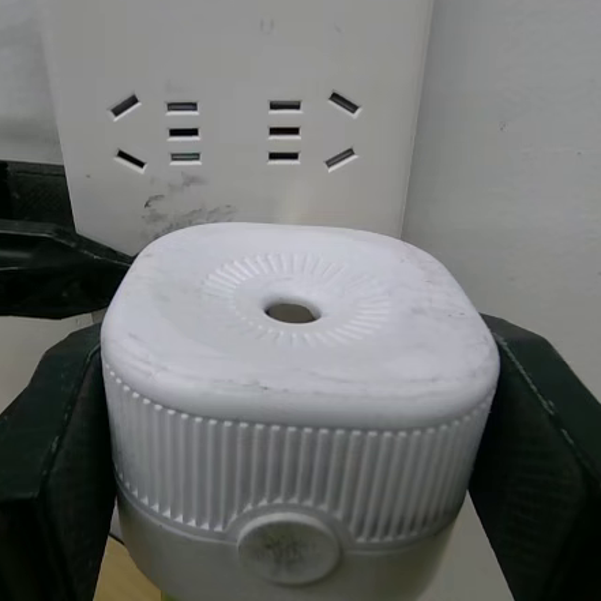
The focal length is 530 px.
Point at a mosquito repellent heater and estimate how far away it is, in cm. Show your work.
Location: (289, 355)
Endpoints: (108, 411), (489, 411)
Size in pixels = 489 - 108 = 381 px
Real size ≈ 5.0 cm
Distance = focal length * real size / size in pixels = 530 * 5.0 / 381 = 7.0 cm
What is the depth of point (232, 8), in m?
0.099
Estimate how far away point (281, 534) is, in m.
0.067
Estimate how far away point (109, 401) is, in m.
0.072
